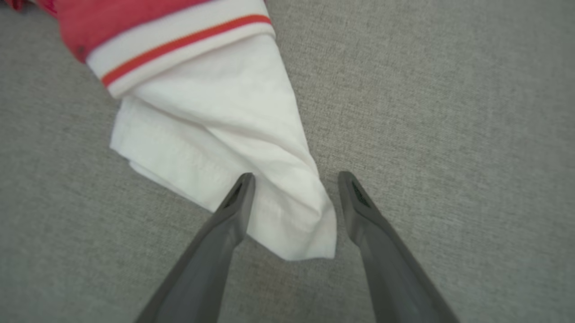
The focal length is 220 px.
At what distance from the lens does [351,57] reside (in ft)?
0.397

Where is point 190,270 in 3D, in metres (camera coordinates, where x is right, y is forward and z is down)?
(-0.027, 0.061, 0.030)

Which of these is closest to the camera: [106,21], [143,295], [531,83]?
[106,21]

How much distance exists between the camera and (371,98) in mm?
115

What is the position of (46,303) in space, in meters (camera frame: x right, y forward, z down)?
(-0.113, 0.096, 0.067)

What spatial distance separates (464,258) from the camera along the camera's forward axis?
0.099m

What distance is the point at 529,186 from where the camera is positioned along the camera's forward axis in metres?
0.108

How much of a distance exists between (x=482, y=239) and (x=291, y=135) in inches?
4.01

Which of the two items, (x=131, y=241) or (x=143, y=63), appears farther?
(x=131, y=241)

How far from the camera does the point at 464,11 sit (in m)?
0.138

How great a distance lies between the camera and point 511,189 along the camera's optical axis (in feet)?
0.351

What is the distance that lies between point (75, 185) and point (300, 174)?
10.7 cm

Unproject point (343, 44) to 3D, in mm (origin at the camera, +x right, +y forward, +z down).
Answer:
(31, 123, -65)

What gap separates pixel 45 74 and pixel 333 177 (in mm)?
163

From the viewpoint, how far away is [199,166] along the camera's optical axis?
98mm

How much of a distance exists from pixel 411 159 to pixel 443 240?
0.039 m

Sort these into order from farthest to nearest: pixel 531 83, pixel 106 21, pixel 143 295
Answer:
pixel 531 83, pixel 143 295, pixel 106 21

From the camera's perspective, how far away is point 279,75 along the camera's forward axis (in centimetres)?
9.8

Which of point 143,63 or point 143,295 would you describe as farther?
point 143,295

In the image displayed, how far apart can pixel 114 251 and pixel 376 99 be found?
0.145 m

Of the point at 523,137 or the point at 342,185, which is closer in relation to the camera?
the point at 342,185

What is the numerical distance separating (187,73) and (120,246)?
0.271 feet

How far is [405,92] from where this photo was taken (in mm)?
117
